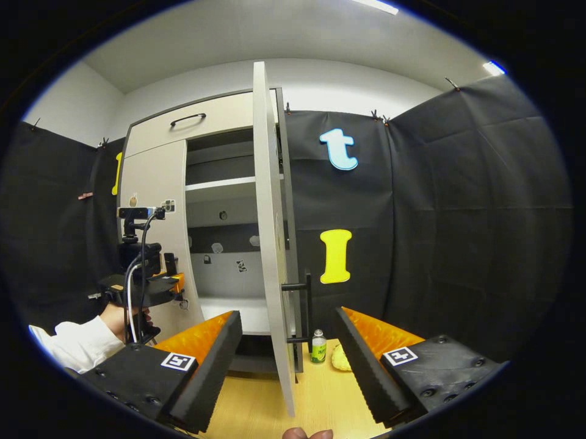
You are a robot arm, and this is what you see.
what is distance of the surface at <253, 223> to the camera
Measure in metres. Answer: 0.716 m
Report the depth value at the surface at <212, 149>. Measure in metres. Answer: 0.542 m
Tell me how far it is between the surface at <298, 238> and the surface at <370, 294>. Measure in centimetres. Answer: 53.1 cm
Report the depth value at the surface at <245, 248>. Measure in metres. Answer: 0.715 m
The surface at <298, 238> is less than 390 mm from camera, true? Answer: no
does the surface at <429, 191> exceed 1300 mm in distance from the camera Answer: no
